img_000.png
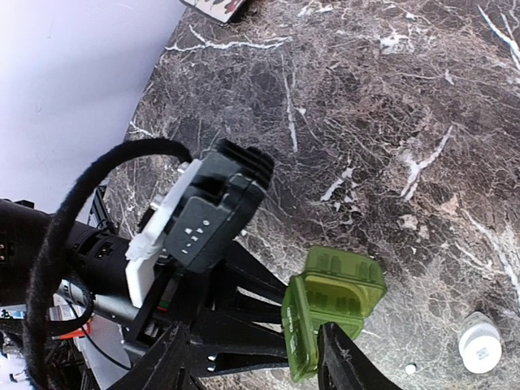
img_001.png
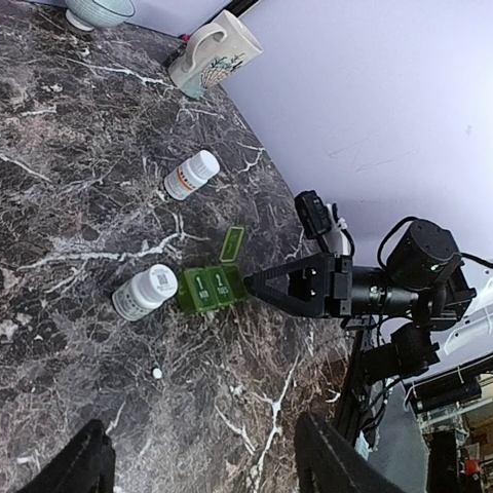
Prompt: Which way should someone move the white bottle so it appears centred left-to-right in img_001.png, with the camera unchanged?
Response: Right

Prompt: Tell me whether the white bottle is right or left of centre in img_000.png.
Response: Right

